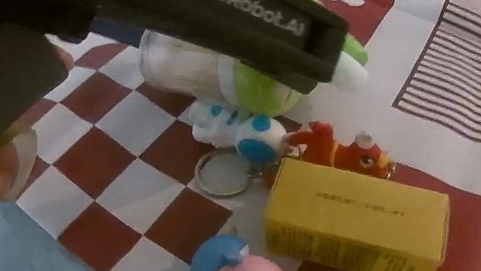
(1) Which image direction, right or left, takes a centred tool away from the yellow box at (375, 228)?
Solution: Left.
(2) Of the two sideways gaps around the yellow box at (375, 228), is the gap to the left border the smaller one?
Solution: No.
